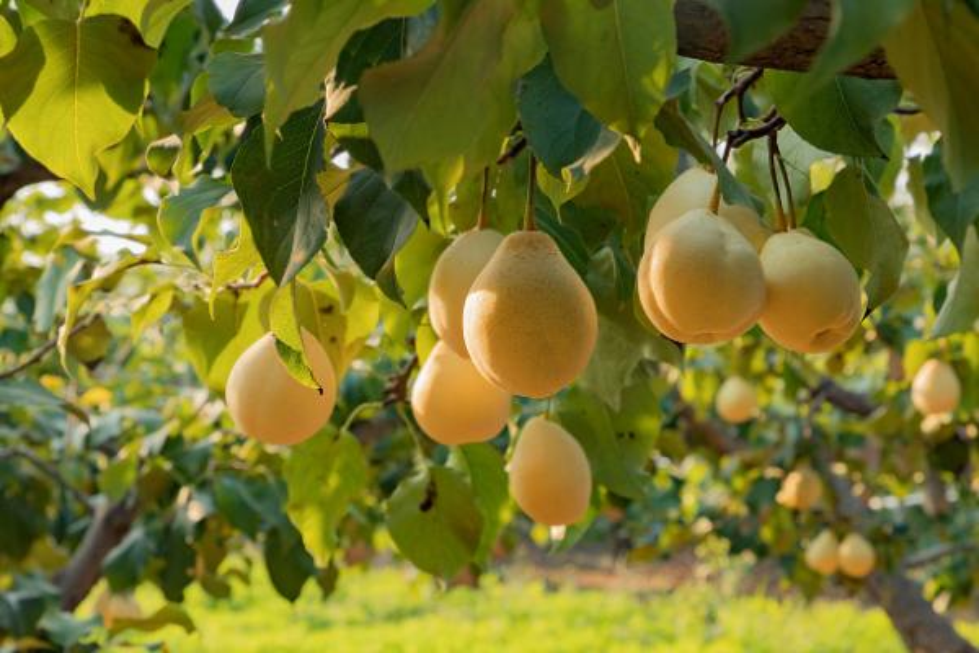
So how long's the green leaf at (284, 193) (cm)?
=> Roughly 9 cm
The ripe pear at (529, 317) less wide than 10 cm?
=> Yes
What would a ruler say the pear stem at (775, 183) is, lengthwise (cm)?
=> Roughly 6 cm
